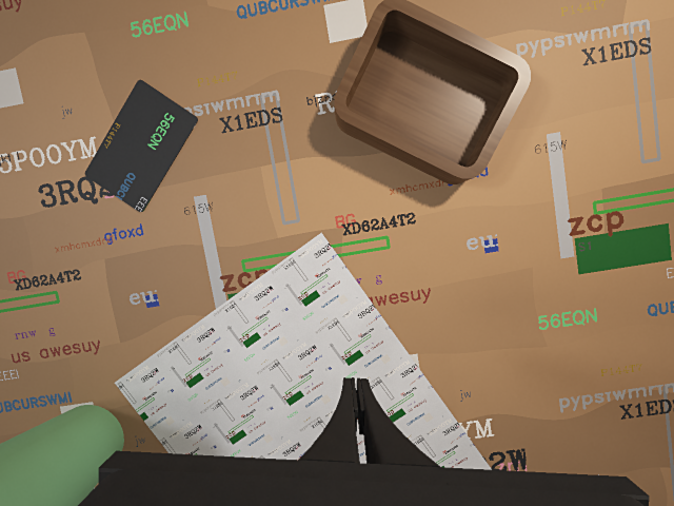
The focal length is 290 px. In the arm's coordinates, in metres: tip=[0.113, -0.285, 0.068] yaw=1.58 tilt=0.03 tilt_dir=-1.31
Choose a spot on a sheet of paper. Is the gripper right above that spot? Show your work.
Sheet of paper: at (289, 371)
Going straight down, the gripper lands at: (351, 316)
Offset right in the picture ~ -0.047 m
Offset up in the picture ~ -0.048 m
Picture right, in the arm's axes = (cos(yaw), sin(yaw)) = (cos(1.58), sin(1.58)) = (-0.009, 1.000)
Picture up, in the arm's axes = (-sin(yaw), cos(yaw)) = (-1.000, -0.009)
Move = offset right * picture right + offset up * picture up = -0.047 * (-0.009, 1.000) + (-0.048) * (-1.000, -0.009) = (0.048, -0.047) m
New position = tip + move = (0.113, -0.285) + (0.048, -0.047) = (0.161, -0.332) m
Distance to move = sqrt(0.048**2 + (-0.047)**2) = 0.067 m
Lined up (within 0.02 m)? 0.067 >= 0.02, so no
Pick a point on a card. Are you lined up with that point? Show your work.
Card: at (141, 146)
Going straight down, the gripper lands at: (351, 316)
Offset right in the picture ~ -0.168 m
Offset up in the picture ~ 0.124 m
Picture right, in the arm's axes = (cos(yaw), sin(yaw)) = (cos(1.58), sin(1.58)) = (-0.009, 1.000)
Picture up, in the arm's axes = (-sin(yaw), cos(yaw)) = (-1.000, -0.009)
Move = offset right * picture right + offset up * picture up = -0.168 * (-0.009, 1.000) + 0.124 * (-1.000, -0.009) = (-0.122, -0.169) m
New position = tip + move = (0.113, -0.285) + (-0.122, -0.169) = (-0.009, -0.454) m
Distance to move = sqrt((-0.122)**2 + (-0.169)**2) = 0.208 m
Lined up (within 0.02 m)? 0.208 >= 0.02, so no
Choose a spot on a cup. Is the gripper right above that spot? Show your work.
Cup: at (58, 458)
Going straight down, the gripper lands at: (351, 316)
Offset right in the picture ~ -0.186 m
Offset up in the picture ~ -0.090 m
Picture right, in the arm's axes = (cos(yaw), sin(yaw)) = (cos(1.58), sin(1.58)) = (-0.009, 1.000)
Picture up, in the arm's axes = (-sin(yaw), cos(yaw)) = (-1.000, -0.009)
Move = offset right * picture right + offset up * picture up = -0.186 * (-0.009, 1.000) + (-0.090) * (-1.000, -0.009) = (0.092, -0.185) m
New position = tip + move = (0.113, -0.285) + (0.092, -0.185) = (0.205, -0.470) m
Distance to move = sqrt(0.092**2 + (-0.185)**2) = 0.207 m
Lined up (within 0.02 m)? 0.207 >= 0.02, so no
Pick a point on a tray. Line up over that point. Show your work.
Tray: at (430, 92)
Going straight down, the gripper lands at: (351, 316)
Offset right in the picture ~ 0.049 m
Offset up in the picture ~ 0.170 m
Picture right, in the arm's axes = (cos(yaw), sin(yaw)) = (cos(1.58), sin(1.58)) = (-0.009, 1.000)
Picture up, in the arm's axes = (-sin(yaw), cos(yaw)) = (-1.000, -0.009)
Move = offset right * picture right + offset up * picture up = 0.049 * (-0.009, 1.000) + 0.170 * (-1.000, -0.009) = (-0.170, 0.047) m
New position = tip + move = (0.113, -0.285) + (-0.170, 0.047) = (-0.057, -0.238) m
Distance to move = sqrt((-0.170)**2 + 0.047**2) = 0.176 m
Lined up already (within 0.02 m)? 0.176 >= 0.02, so no
